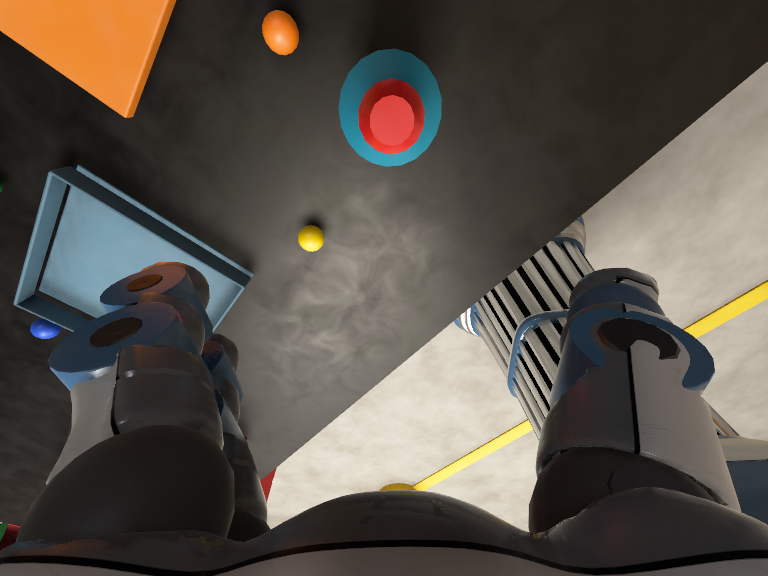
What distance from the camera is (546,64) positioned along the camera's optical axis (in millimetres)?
312

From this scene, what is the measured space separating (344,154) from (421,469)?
2.36 metres

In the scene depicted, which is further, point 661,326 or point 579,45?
point 579,45

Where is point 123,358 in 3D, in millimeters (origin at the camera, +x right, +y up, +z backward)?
(-49, -13, -60)

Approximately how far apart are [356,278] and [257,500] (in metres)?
0.37

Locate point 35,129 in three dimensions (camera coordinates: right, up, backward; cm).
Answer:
(-37.5, 17.1, -34.3)

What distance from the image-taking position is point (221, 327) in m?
0.49

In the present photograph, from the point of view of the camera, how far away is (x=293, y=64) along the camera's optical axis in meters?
0.31

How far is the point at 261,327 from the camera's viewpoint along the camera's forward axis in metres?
0.49

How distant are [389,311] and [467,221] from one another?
169 mm

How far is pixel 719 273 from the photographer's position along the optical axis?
1384 mm

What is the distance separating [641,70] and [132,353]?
1.490 feet

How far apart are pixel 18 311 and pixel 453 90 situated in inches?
26.48

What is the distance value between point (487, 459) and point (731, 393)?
4.665 ft

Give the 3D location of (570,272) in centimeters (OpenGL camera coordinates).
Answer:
(54.1, 4.5, -92.6)

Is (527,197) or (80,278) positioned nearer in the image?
(527,197)

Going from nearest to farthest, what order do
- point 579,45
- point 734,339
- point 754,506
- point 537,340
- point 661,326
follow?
point 661,326
point 579,45
point 754,506
point 537,340
point 734,339

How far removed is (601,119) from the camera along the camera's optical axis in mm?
337

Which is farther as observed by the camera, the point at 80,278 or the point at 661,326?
the point at 80,278

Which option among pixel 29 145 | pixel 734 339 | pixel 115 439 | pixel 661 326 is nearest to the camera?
pixel 115 439

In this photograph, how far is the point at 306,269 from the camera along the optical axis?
434 millimetres

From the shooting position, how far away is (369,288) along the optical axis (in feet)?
1.48

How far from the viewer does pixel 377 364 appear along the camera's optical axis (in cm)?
52.9
